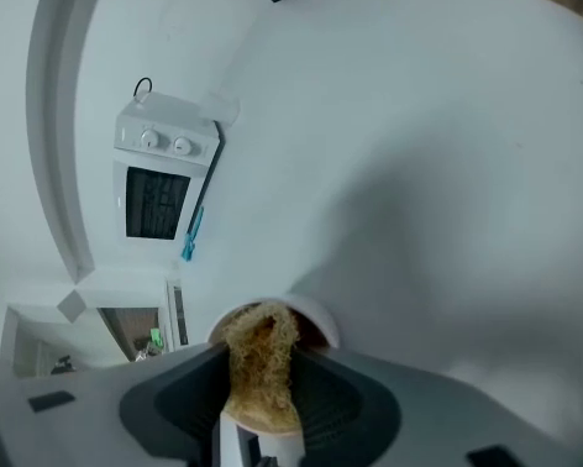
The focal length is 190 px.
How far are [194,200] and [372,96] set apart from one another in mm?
494

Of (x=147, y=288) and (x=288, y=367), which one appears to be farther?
(x=147, y=288)

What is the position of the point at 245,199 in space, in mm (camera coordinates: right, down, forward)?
(-80, -61, 319)

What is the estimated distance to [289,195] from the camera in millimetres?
233

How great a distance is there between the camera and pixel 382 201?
0.148m

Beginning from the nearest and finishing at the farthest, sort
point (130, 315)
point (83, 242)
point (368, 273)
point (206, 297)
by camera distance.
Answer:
point (368, 273) → point (206, 297) → point (83, 242) → point (130, 315)

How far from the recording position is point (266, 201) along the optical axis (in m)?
0.270

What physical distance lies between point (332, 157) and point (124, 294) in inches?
69.75

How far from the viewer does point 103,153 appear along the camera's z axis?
566 mm

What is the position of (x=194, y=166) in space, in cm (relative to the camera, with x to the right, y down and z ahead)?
(-23.6, -17.5, 41.4)

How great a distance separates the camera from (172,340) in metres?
0.896

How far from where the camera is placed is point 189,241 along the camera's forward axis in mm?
543

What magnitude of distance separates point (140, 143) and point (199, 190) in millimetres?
199

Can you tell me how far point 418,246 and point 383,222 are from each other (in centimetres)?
3.2

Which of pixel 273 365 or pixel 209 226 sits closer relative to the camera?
pixel 273 365

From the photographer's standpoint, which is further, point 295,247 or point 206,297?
point 206,297

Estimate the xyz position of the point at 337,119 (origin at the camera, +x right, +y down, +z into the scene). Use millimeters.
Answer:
(52, -122, 187)

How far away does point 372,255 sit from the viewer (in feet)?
0.489

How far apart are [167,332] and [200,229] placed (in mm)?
1037

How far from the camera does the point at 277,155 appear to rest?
0.856ft

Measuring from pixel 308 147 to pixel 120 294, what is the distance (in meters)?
1.750

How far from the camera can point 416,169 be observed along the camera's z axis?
129mm

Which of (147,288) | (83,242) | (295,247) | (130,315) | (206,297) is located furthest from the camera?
(130,315)
